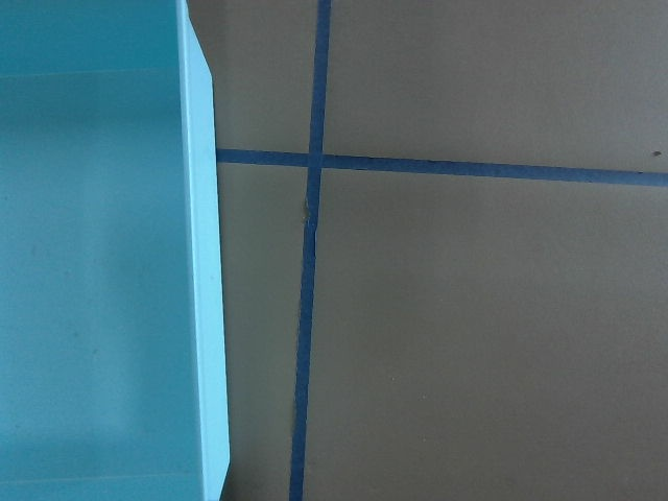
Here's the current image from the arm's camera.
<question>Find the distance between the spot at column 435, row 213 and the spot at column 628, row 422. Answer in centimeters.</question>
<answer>around 21.8 cm</answer>
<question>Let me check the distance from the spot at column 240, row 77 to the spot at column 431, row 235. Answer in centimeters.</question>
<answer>around 18.9 cm</answer>
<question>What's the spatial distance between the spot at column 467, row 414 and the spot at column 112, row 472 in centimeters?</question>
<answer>around 26.9 cm</answer>
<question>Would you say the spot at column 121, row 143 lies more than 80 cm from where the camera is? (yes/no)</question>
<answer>no</answer>
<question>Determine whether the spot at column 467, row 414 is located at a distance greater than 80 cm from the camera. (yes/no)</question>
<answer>no</answer>
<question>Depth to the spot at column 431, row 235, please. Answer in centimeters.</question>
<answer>around 36.8 cm</answer>
